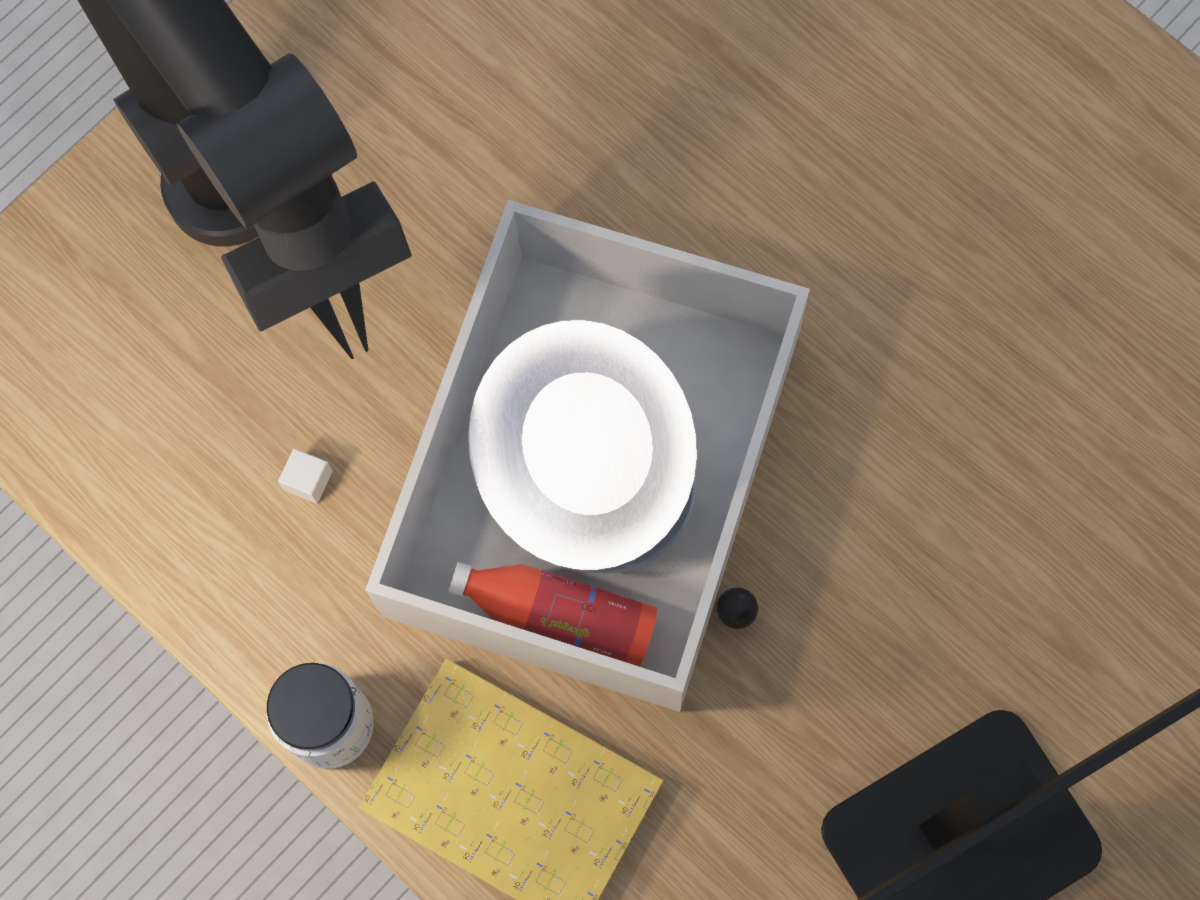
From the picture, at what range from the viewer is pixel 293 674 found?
1.733 meters

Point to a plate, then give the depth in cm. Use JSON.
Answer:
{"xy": [582, 445], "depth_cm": 180.3}

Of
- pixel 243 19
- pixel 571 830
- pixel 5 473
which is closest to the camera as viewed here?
pixel 571 830

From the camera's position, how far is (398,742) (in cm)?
180.8

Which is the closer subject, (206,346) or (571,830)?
(571,830)

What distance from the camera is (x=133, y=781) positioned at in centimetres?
270.5

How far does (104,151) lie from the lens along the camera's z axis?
79.13 inches

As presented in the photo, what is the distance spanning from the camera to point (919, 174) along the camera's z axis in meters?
1.985

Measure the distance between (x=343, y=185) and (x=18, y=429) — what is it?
1.337ft

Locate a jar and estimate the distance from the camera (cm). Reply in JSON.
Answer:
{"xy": [319, 715], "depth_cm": 172.2}

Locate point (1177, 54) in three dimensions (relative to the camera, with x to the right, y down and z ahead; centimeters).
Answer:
(60.0, -41.1, 201.7)

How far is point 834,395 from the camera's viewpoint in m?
1.921

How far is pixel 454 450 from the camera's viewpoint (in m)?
1.910

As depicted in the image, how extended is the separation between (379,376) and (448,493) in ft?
0.464

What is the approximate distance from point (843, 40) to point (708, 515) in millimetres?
533

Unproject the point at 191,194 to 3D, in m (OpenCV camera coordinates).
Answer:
(-0.406, -0.254, 1.932)

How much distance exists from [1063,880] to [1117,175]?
71.1 centimetres

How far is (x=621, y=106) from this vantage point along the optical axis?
2.013 m

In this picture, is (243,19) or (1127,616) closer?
(1127,616)
